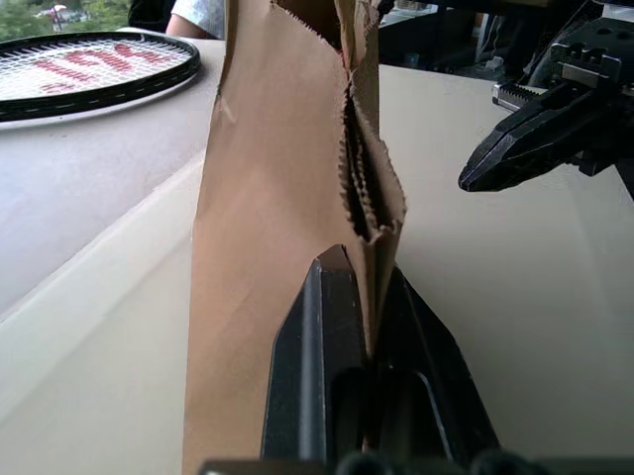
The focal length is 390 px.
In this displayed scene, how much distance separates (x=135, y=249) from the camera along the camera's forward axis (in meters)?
0.232

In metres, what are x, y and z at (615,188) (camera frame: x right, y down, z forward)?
(0.233, -0.040, 0.299)

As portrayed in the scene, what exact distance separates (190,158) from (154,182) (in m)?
0.043

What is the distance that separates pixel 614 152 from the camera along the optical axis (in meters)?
0.187

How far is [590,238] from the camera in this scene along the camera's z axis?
25.1cm

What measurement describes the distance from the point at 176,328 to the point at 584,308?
0.211 metres

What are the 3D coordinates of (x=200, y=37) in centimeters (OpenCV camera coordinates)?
(-21.5, -38.3, 72.8)

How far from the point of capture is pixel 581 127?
172mm

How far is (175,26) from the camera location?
713 millimetres

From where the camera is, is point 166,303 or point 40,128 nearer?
point 166,303

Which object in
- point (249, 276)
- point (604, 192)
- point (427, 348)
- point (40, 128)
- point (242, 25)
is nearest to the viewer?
point (427, 348)

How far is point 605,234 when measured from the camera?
255 mm

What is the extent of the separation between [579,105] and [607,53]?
2.3 cm

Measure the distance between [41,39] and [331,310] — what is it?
63.4 centimetres

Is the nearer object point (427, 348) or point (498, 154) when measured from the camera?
point (427, 348)

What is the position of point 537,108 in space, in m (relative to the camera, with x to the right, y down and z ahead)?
(0.104, -0.062, 0.180)

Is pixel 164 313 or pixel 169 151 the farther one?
pixel 169 151

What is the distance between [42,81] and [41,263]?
11.31 inches

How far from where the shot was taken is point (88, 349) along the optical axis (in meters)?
0.178

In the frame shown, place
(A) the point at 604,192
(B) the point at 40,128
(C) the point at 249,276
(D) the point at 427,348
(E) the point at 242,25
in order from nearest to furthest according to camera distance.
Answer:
(D) the point at 427,348, (C) the point at 249,276, (E) the point at 242,25, (A) the point at 604,192, (B) the point at 40,128

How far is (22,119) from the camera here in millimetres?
352

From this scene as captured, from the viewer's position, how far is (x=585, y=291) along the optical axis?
214mm

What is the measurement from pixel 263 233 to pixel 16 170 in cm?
26.9
